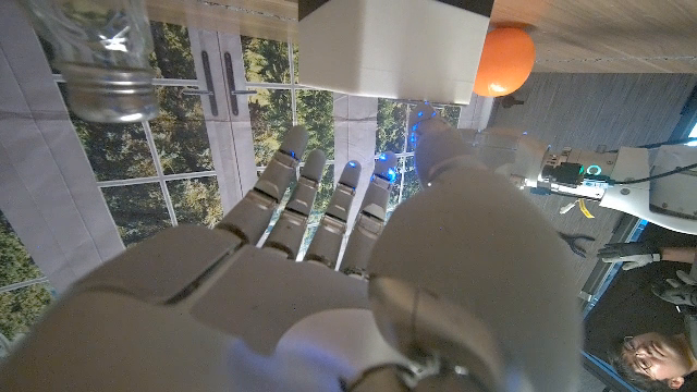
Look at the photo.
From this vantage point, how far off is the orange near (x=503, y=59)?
28.7 cm.
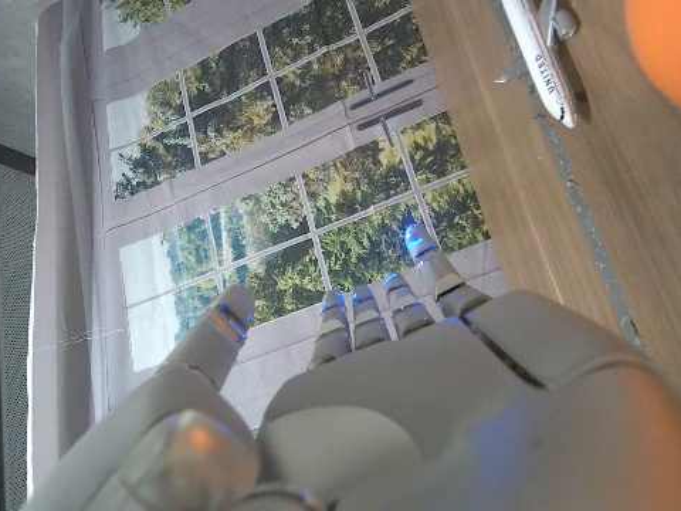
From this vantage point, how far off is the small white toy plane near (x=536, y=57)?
21.6 cm.
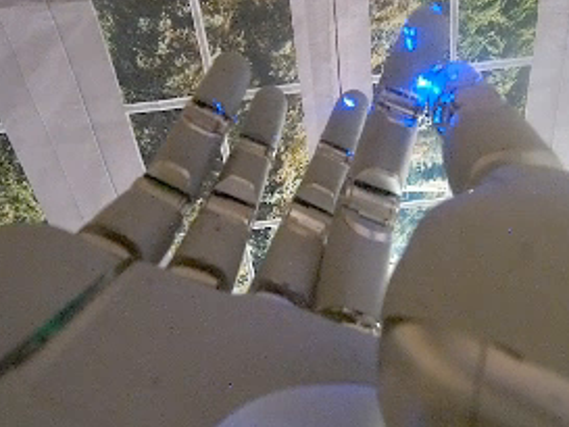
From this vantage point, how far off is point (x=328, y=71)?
61.4 cm.
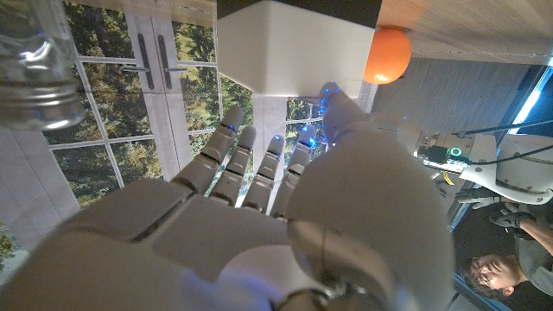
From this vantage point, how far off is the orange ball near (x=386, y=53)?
28.1 cm.
